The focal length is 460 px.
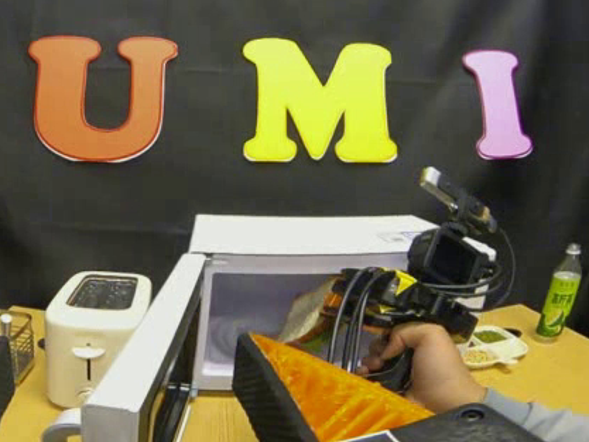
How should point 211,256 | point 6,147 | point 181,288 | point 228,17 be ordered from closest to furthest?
point 181,288, point 211,256, point 6,147, point 228,17

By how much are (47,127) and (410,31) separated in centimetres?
87.9

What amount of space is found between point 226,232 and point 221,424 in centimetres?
32.0

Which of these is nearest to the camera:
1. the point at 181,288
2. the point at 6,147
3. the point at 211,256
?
the point at 181,288

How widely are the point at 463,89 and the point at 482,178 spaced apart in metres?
0.241

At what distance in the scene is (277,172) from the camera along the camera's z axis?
38.26 inches

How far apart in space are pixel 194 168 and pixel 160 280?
28.2 centimetres

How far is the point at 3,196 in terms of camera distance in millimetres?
804

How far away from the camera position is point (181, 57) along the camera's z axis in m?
0.886

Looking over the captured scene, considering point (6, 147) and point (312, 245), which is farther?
point (6, 147)

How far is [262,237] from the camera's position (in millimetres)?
647

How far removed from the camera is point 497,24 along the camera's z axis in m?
1.025

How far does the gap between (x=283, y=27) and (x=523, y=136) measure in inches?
27.18

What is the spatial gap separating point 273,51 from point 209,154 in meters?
0.298

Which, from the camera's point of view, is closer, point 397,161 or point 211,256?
point 211,256

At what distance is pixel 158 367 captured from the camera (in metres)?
0.263

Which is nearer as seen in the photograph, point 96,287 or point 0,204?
point 96,287

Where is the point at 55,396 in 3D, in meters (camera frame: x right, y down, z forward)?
(-0.277, 0.271, 0.485)

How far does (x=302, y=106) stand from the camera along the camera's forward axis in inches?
37.89

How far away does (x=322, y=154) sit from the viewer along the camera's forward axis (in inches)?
38.75

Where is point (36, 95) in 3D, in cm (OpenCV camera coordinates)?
(-53.6, -29.7, 80.1)

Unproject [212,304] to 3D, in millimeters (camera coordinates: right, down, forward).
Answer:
(-106, 131, 609)

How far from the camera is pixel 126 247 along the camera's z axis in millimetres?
905
